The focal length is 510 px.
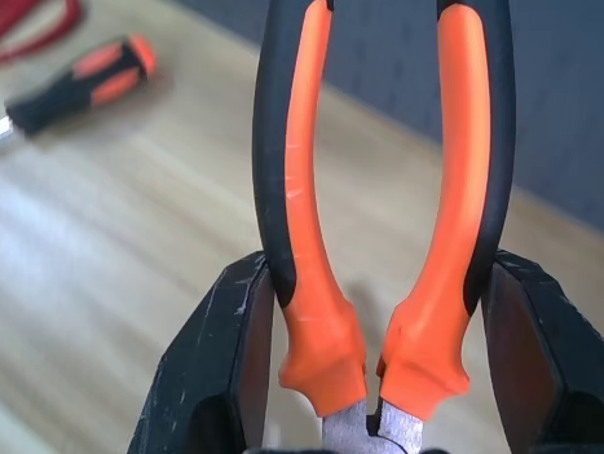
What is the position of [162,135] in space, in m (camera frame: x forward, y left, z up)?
(0.296, 0.079, 0.052)

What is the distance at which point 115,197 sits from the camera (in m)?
0.273

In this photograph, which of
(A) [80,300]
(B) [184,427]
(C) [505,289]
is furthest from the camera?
(A) [80,300]

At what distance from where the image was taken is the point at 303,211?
0.106 meters

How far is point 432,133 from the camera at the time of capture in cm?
27.4

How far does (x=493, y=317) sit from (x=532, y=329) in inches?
0.79

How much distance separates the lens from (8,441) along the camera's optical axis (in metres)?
0.208

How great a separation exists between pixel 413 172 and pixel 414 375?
0.607 feet

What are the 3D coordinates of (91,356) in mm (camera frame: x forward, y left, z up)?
(227, 92, -57)

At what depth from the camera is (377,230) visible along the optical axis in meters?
0.259

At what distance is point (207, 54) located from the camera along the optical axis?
0.327 m

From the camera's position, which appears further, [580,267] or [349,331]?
[580,267]

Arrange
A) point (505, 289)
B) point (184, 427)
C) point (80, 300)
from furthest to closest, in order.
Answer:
point (80, 300)
point (505, 289)
point (184, 427)

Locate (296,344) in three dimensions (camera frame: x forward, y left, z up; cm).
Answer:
(11.0, 0.1, -2.5)

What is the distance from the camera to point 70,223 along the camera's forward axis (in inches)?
10.41

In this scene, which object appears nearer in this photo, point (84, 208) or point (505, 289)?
point (505, 289)

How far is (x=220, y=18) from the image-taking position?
12.65 inches

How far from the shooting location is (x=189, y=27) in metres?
0.335

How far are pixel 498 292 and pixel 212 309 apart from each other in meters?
0.058

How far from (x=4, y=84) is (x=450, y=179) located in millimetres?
309

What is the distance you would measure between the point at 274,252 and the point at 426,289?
0.108 feet

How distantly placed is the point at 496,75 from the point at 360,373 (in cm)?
6.9

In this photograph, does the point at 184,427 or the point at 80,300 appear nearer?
the point at 184,427
